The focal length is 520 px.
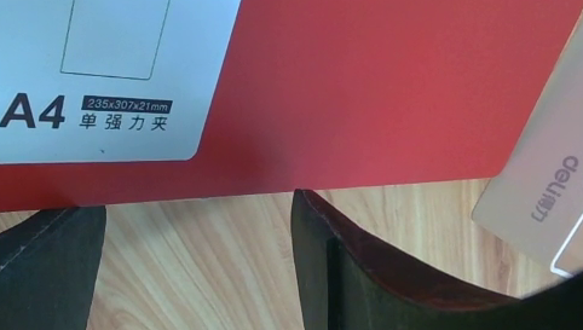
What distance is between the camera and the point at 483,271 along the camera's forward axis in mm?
297

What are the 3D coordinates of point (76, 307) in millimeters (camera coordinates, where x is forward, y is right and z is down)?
(118, -51, 34)

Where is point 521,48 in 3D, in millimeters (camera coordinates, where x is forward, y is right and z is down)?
(188, 78, -40)

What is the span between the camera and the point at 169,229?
7.03 inches

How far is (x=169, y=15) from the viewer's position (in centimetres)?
10.2

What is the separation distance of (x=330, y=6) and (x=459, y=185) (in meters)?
0.149

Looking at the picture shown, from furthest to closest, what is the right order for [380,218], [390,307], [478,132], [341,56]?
[380,218] → [478,132] → [341,56] → [390,307]

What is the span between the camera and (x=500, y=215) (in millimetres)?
257

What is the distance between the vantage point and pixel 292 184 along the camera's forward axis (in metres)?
0.158

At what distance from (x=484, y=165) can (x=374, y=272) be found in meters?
0.152

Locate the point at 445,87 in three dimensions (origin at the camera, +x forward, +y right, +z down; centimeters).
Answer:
(17.4, 4.9, -2.5)

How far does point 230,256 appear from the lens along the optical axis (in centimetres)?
19.9

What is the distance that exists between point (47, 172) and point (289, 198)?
4.33 inches

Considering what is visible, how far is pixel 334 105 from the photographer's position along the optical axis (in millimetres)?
148

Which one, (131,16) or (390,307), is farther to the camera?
(131,16)

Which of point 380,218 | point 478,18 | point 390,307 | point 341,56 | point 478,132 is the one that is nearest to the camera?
point 390,307

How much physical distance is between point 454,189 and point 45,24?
20.5 cm

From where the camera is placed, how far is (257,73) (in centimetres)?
12.5

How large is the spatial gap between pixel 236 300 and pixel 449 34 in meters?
0.126

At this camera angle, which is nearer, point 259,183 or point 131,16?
point 131,16

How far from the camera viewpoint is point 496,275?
1.002 ft

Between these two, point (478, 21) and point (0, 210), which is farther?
point (478, 21)

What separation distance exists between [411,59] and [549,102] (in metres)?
0.124
